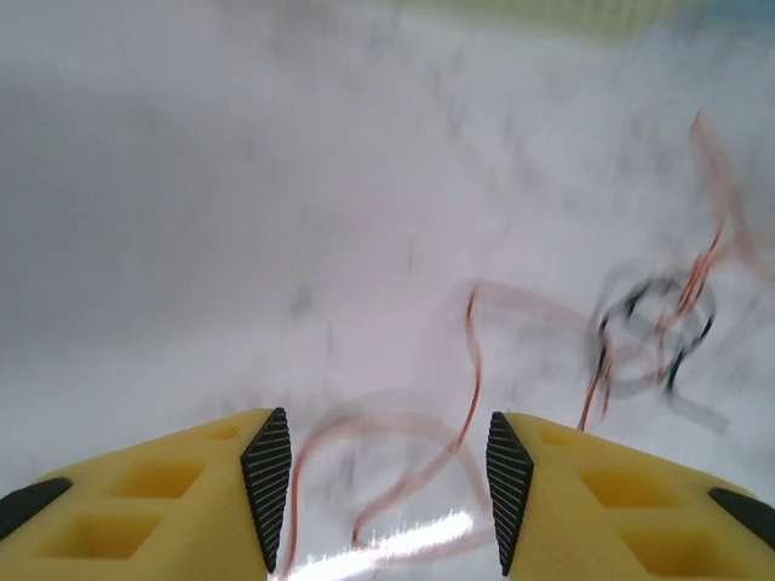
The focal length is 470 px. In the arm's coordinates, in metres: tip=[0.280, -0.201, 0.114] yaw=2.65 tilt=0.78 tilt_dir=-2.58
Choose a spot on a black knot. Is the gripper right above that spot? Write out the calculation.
Black knot: pixel (654, 317)
Going straight down, the gripper lands at: (275, 396)
Gap right in the image ~ 0.233 m
Gap up in the image ~ 0.044 m
Image right, in the arm's axes = (cos(yaw), sin(yaw)) = (cos(2.65), sin(2.65)) = (-0.882, 0.472)
Image up, in the arm's axes = (-sin(yaw), cos(yaw)) = (-0.472, -0.882)
Move = gap right * image right + gap up * image up = 0.233 * (-0.882, 0.472) + 0.044 * (-0.472, -0.882) = (-0.226, 0.071) m
Goal = tip + move = (0.280, -0.201) + (-0.226, 0.071) = (0.054, -0.130) m
Distance to move = sqrt((-0.226)**2 + 0.071**2) = 0.237 m
Lined up (within 0.02 m)? 0.237 >= 0.02, so no
